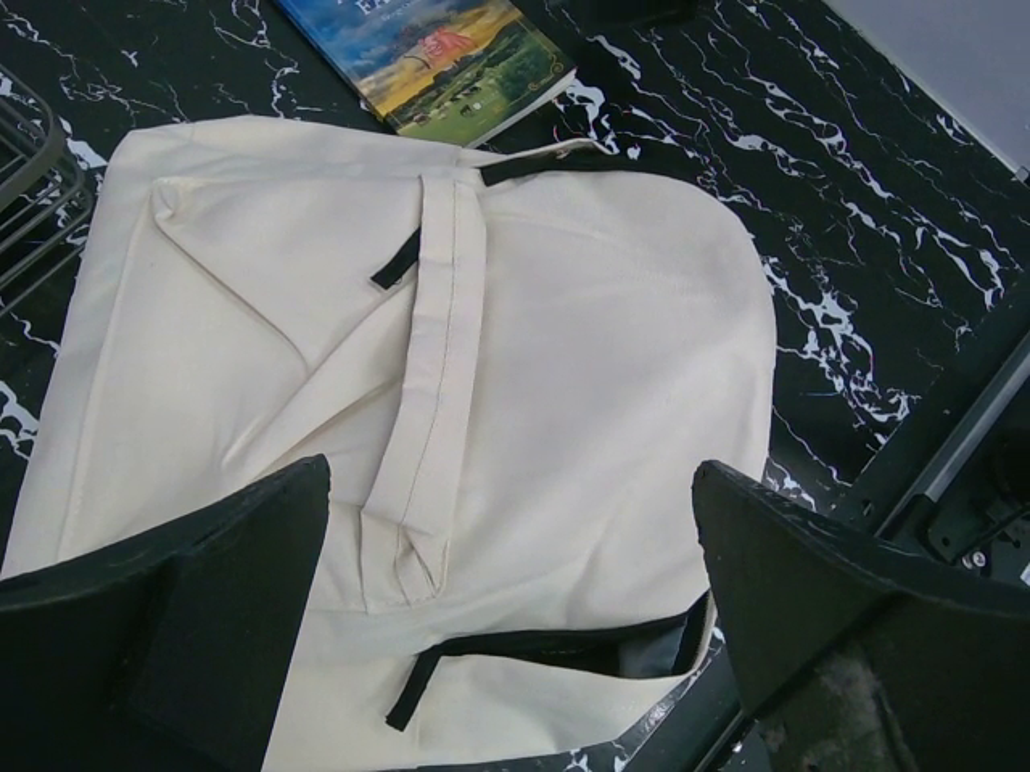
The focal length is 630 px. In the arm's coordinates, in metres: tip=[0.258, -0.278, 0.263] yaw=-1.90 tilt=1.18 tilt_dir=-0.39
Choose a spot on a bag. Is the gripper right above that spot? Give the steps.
Bag: at (512, 401)
Spot straight below the gripper: (454, 535)
Offset right in the image ~ 0.027 m
Offset up in the image ~ 0.069 m
Image right, in the arm's axes = (cos(yaw), sin(yaw)) = (cos(-1.90), sin(-1.90)) = (-0.323, -0.946)
Image up, in the arm's axes = (-sin(yaw), cos(yaw)) = (0.946, -0.323)
Move = offset right * image right + offset up * image up = 0.027 * (-0.323, -0.946) + 0.069 * (0.946, -0.323) = (0.057, -0.048) m
New position = tip + move = (0.258, -0.278) + (0.057, -0.048) = (0.315, -0.326) m
Distance to move = sqrt(0.057**2 + (-0.048)**2) = 0.075 m
Lined up (within 0.02 m)? 0.075 >= 0.02, so no
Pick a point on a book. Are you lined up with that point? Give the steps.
Book: at (448, 71)
Spot straight below the gripper: (454, 535)
Offset right in the image ~ -0.016 m
Offset up in the image ~ 0.346 m
Image right, in the arm's axes = (cos(yaw), sin(yaw)) = (cos(-1.90), sin(-1.90)) = (-0.323, -0.946)
Image up, in the arm's axes = (-sin(yaw), cos(yaw)) = (0.946, -0.323)
Move = offset right * image right + offset up * image up = -0.016 * (-0.323, -0.946) + 0.346 * (0.946, -0.323) = (0.332, -0.097) m
New position = tip + move = (0.258, -0.278) + (0.332, -0.097) = (0.590, -0.375) m
Distance to move = sqrt(0.332**2 + (-0.097)**2) = 0.346 m
Lined up (within 0.02 m)? 0.346 >= 0.02, so no
